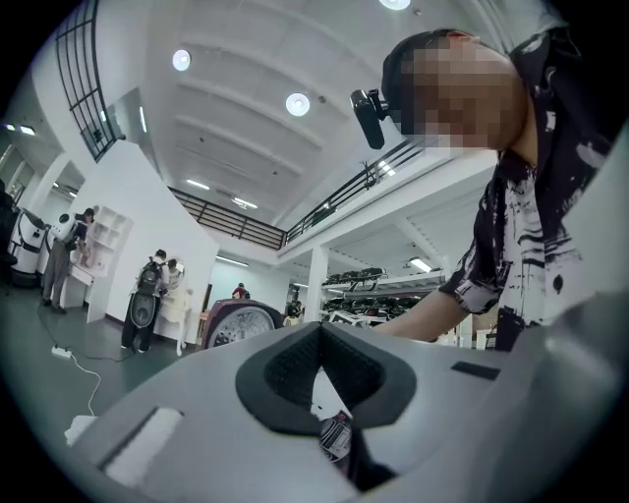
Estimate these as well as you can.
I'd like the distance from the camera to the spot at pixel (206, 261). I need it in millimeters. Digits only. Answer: 2599
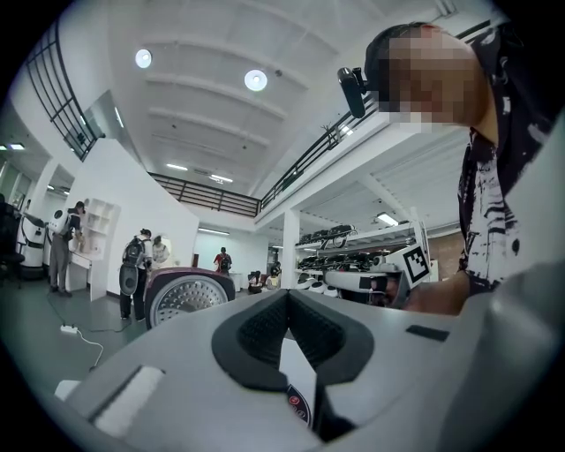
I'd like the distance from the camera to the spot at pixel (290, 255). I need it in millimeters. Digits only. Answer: 2534
